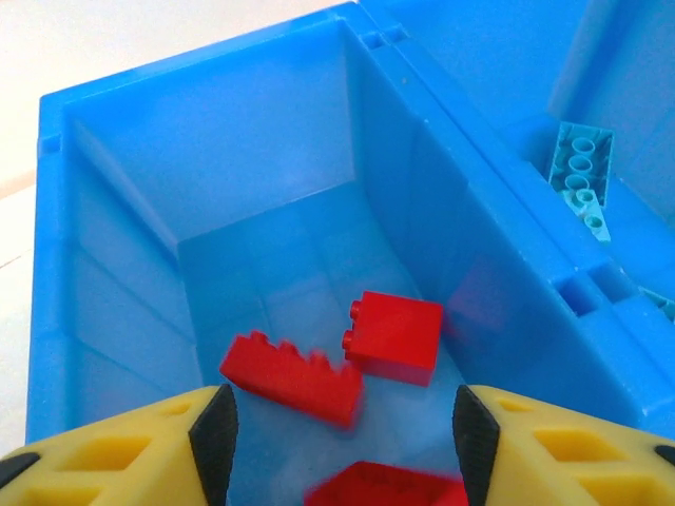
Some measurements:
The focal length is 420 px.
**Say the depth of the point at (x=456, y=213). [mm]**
152 mm

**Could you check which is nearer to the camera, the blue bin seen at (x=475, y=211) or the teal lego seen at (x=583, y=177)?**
The blue bin

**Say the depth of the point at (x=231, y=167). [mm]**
232 mm

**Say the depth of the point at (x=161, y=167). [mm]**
217 mm

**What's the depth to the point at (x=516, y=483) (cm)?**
6.3 cm

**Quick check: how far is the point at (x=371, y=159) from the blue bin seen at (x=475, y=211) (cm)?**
10.1 cm

